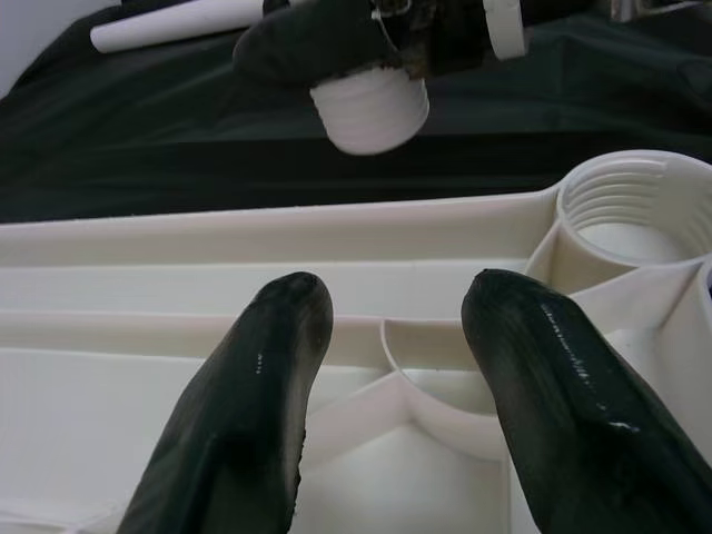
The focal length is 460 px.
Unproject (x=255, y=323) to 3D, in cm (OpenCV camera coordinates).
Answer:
(-1.7, 0.9, 7.4)

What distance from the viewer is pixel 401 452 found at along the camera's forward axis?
0.468 feet

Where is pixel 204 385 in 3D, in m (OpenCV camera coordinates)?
(-0.022, 0.017, 0.064)

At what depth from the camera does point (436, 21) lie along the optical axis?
0.460ft

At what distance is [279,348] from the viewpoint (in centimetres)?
6.8

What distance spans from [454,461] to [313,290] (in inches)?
3.07

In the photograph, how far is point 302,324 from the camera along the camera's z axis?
0.08 metres

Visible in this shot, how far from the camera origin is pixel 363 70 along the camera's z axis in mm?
157

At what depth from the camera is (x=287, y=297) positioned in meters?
0.08

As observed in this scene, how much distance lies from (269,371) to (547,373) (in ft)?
0.13

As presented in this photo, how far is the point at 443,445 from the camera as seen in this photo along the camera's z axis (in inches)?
5.51

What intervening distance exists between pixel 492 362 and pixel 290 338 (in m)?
0.04

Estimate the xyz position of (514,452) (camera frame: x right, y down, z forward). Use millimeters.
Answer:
(25, 30, 74)

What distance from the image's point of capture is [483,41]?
144mm

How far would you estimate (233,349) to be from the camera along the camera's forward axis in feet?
0.23

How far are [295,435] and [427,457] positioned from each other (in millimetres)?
82
